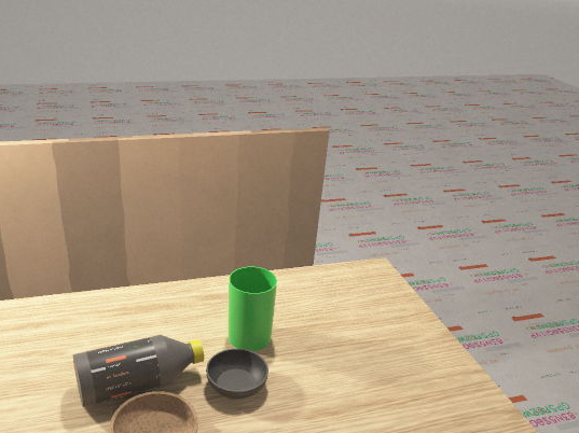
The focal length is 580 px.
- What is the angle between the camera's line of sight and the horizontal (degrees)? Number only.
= 28
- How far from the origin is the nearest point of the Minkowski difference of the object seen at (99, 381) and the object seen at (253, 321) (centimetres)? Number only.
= 6.0
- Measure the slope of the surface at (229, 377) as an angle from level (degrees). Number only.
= 0
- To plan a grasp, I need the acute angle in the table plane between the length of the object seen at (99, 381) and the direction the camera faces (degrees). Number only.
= 61
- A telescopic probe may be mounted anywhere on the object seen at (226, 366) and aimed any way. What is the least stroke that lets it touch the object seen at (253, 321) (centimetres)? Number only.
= 2.7
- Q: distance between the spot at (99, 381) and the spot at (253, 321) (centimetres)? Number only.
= 21.9
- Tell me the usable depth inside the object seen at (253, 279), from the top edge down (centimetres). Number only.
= 9.8
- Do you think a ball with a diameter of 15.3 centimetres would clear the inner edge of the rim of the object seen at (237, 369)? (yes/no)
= no
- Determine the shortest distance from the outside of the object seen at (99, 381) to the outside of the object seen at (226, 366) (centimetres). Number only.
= 0.6
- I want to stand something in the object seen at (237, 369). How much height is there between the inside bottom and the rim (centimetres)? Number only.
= 2.4
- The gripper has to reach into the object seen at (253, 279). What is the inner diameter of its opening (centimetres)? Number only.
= 6.4
